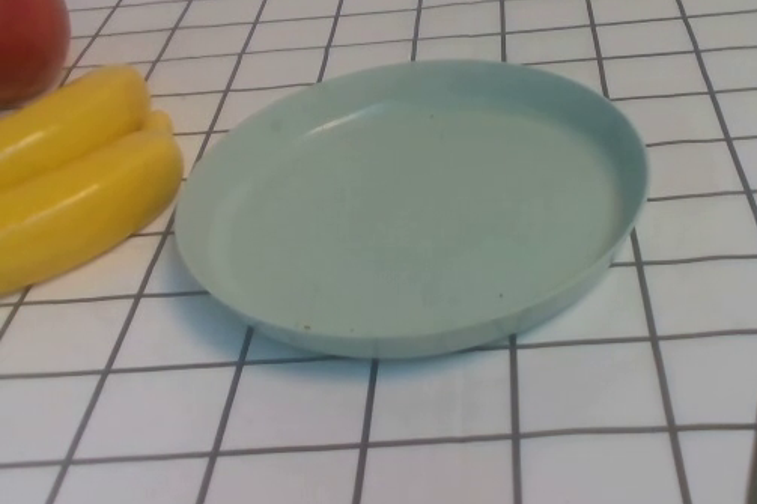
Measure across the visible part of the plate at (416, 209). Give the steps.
Physical size ≈ 18.8 cm
Edges: (177, 246), (646, 174)
Size in pixels = √((646 − 177)² + (246 − 174)²) = 474 px
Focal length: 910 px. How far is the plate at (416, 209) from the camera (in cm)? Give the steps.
Depth = focal length × physical size ÷ size in pixels = 910 × 18.8 ÷ 474 = 36.1 cm
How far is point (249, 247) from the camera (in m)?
0.375
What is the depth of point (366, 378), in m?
0.316
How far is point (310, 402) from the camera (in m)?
0.310
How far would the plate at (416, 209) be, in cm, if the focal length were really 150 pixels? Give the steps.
Depth = focal length × physical size ÷ size in pixels = 150 × 18.8 ÷ 474 = 5.9 cm
